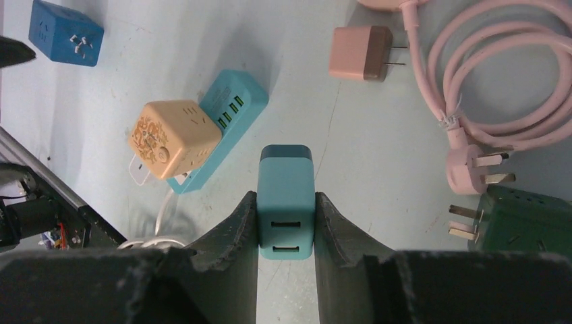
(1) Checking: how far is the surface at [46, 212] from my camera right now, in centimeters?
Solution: 50.5 cm.
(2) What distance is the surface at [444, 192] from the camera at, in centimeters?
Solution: 24.1 cm.
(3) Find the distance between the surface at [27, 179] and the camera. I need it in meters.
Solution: 0.557 m.
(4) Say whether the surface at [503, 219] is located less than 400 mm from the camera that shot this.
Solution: Yes.
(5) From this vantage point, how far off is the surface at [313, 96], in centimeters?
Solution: 28.1 cm.
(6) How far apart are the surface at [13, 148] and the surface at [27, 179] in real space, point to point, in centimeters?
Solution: 8.5 cm.
